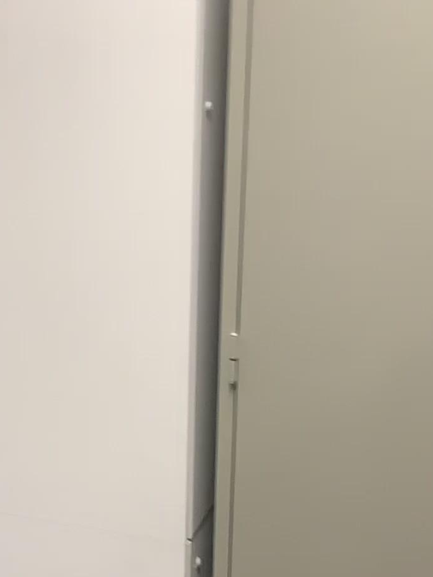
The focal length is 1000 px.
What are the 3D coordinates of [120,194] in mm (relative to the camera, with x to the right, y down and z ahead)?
(-168, -164, 1763)

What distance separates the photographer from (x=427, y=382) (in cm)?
167

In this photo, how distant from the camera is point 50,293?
1.84m

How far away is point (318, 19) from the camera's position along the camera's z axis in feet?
5.26

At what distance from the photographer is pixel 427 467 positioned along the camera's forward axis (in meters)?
1.69

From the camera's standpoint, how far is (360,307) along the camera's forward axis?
1670mm

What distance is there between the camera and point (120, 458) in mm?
1866

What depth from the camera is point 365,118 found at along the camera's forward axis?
5.28ft

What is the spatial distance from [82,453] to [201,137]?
2.09ft

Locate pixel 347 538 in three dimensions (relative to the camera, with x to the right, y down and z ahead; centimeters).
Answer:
(23, 44, 176)

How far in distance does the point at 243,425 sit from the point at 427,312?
375 mm

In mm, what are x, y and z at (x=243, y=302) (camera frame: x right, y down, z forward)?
(45, 25, 1724)

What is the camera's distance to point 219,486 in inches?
70.8

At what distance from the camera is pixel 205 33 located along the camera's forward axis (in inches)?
65.5
